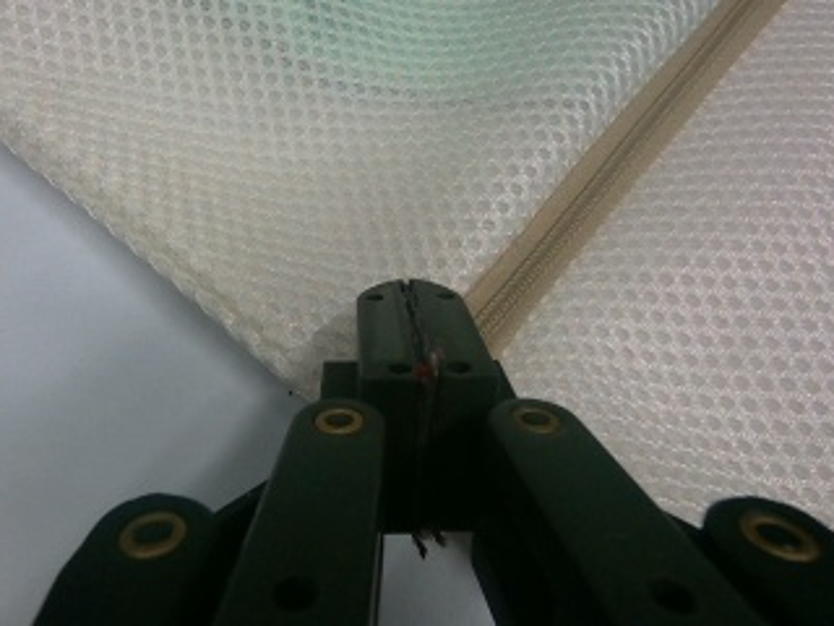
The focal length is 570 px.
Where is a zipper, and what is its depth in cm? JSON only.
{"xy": [611, 163], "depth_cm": 13.6}
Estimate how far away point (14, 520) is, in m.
0.10
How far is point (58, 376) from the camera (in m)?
0.11
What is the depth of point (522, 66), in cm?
14.5
